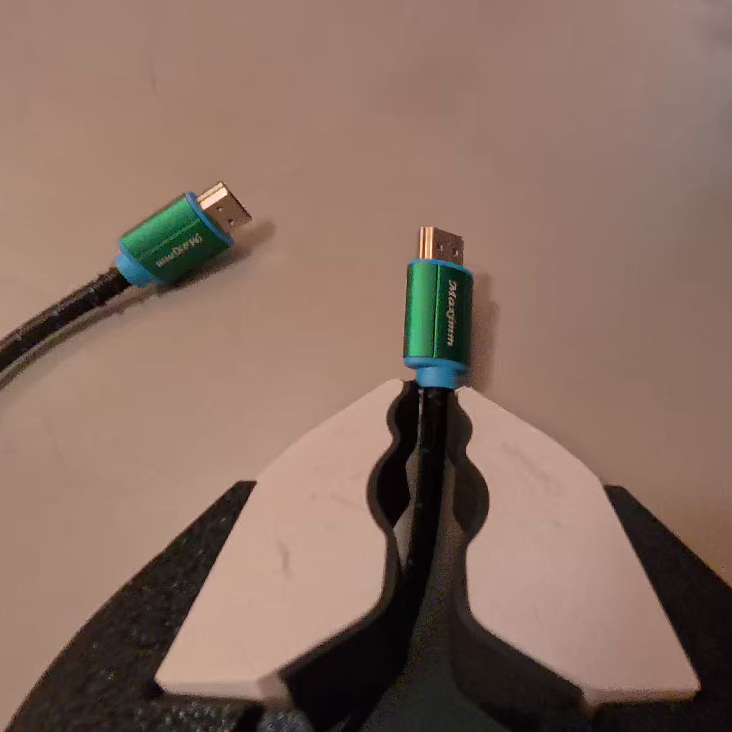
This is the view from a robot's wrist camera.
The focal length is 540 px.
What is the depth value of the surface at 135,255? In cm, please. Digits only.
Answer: 17.8
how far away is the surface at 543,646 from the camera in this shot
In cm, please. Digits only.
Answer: 6.1
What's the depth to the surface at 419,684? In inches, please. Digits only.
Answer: 5.2
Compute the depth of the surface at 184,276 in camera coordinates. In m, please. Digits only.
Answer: 0.191
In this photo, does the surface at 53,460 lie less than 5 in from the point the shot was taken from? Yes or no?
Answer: no
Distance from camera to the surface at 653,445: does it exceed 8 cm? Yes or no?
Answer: yes
